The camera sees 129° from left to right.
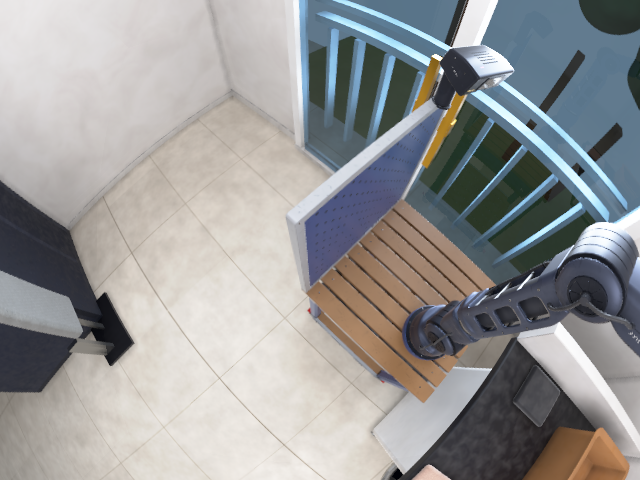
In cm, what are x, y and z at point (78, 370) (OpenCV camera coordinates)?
(-195.2, 105.5, 153.4)

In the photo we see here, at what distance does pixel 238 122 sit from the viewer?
2.414 meters

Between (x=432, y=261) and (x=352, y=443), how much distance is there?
1296 millimetres

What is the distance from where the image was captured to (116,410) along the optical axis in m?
1.456

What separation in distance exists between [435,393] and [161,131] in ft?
9.617

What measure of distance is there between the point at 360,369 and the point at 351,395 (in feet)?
0.589

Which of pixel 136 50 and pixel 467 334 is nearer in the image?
pixel 467 334

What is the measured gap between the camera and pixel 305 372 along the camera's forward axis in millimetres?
1651

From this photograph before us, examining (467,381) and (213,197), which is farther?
(213,197)

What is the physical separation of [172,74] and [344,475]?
3.266m

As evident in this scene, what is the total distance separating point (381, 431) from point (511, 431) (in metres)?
0.830

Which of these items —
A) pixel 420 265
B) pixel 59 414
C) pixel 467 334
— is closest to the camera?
pixel 467 334

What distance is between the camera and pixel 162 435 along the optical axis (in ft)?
4.681

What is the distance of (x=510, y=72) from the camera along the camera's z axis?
42.4 cm

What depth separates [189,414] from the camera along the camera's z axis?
150.7 centimetres

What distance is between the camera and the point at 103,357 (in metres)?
1.601

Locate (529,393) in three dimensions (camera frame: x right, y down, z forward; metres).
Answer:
(0.797, 0.584, 0.762)

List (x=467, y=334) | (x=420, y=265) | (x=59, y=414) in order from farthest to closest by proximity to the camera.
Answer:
(x=59, y=414), (x=420, y=265), (x=467, y=334)

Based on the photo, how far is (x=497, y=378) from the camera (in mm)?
821

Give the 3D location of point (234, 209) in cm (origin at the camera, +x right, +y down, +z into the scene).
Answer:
(-64.5, -23.0, 206.9)

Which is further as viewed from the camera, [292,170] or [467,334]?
[292,170]

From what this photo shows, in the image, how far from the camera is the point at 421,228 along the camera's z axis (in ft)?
3.630

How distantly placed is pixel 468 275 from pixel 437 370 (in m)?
0.397
